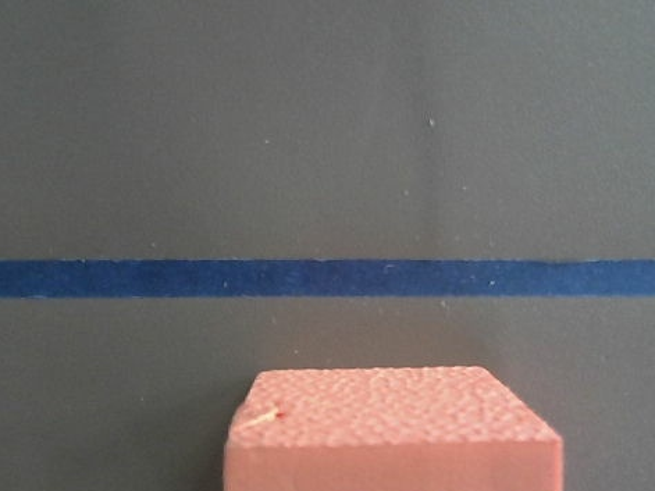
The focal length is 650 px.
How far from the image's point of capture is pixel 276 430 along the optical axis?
12.0 cm

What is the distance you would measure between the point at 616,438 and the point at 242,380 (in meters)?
0.101

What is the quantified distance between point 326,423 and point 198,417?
0.058 metres

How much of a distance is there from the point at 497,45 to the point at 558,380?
0.296 ft

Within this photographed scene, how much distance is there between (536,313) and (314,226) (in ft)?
0.207

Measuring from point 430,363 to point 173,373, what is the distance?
6.7 cm

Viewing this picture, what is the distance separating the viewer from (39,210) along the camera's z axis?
0.169 meters

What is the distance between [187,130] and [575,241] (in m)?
0.106

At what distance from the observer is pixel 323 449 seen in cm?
11.1

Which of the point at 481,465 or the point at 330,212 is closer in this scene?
the point at 481,465

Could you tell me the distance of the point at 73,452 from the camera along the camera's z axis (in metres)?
0.169

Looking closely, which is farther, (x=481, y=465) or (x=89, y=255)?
(x=89, y=255)

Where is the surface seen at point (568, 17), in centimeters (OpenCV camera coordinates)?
(6.3, -6.0, 16.8)

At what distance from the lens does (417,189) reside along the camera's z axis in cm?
16.9

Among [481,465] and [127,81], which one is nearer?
[481,465]

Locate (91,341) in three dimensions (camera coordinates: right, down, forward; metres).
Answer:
(-0.061, 0.025, 0.169)

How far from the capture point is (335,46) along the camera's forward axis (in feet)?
0.552

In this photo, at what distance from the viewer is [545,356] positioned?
169 mm

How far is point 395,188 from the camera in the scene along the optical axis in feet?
0.554

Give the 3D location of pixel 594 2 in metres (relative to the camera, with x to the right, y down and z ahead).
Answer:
(0.071, -0.064, 0.168)

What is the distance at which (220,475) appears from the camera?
0.555ft
